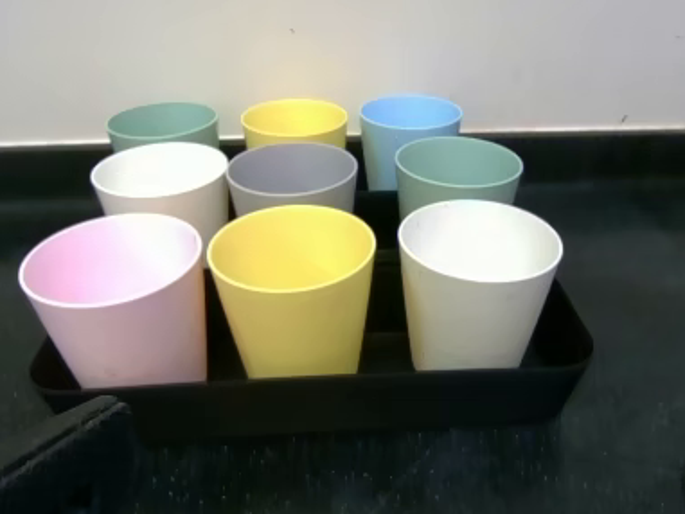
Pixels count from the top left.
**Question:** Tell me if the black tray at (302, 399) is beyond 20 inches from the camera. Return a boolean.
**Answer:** false

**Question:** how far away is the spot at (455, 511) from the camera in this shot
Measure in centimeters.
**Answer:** approx. 24.5 centimeters

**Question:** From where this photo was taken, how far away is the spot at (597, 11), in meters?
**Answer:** approx. 0.441 meters

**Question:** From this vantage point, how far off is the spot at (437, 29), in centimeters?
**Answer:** approx. 44.2 centimeters

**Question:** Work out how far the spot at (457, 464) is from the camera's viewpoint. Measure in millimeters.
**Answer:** approx. 265 millimeters

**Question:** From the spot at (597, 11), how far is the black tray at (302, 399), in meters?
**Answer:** approx. 0.378 meters

